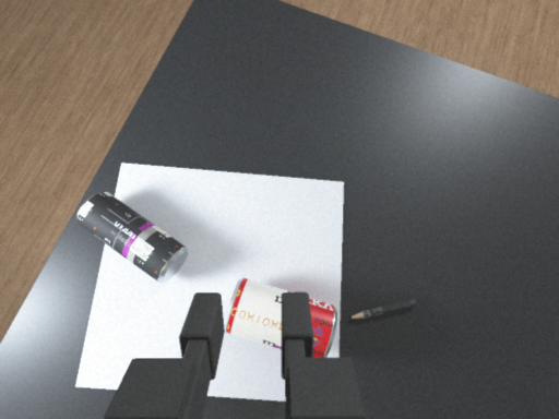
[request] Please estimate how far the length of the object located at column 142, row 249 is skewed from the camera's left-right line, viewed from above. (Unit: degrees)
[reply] approx. 34 degrees
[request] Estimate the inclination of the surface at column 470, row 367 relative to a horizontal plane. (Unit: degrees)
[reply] approx. 0 degrees
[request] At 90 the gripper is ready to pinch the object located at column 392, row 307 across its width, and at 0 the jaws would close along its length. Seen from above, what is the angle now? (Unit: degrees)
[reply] approx. 12 degrees
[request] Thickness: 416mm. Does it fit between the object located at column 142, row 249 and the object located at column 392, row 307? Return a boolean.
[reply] false
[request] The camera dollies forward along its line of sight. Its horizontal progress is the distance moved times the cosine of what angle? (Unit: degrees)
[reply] approx. 75 degrees
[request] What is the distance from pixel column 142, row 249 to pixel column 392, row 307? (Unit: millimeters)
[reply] approx. 319mm
